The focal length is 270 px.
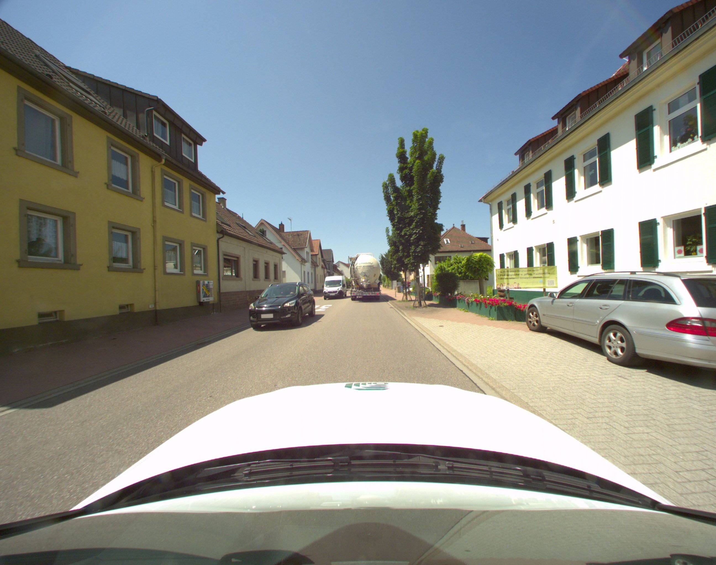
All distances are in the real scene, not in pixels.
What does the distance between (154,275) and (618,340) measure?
1378 centimetres

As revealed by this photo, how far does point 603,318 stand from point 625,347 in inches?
24.7

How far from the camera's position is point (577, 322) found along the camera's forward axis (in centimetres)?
529

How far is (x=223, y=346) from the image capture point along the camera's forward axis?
23.3ft

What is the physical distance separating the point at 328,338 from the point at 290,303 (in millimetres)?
4130

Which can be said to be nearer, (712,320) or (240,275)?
(712,320)

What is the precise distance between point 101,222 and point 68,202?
100 centimetres

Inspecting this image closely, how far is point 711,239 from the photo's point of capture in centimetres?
715

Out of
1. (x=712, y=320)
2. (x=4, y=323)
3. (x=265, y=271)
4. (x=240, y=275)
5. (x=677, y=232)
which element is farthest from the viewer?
(x=265, y=271)

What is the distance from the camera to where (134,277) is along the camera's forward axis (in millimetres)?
9640

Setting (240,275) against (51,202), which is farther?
(240,275)

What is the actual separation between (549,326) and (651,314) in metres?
2.79

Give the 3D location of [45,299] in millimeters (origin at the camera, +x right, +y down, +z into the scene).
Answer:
(-8183, 464, 6903)

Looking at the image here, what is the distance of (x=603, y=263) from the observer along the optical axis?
34.5 feet

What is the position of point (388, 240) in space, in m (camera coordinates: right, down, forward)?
(1.94, -3.05, 20.38)

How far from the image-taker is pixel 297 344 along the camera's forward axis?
22.3ft

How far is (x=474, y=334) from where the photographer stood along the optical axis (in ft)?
23.6

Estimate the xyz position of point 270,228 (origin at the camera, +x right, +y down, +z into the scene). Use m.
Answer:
(-11.49, -6.42, 33.27)

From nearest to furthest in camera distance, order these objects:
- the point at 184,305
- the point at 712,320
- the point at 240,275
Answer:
1. the point at 712,320
2. the point at 184,305
3. the point at 240,275

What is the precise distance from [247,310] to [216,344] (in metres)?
8.90

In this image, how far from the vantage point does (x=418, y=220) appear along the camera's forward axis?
13.1m

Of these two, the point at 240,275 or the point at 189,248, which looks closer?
the point at 189,248

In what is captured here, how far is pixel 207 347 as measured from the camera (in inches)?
279
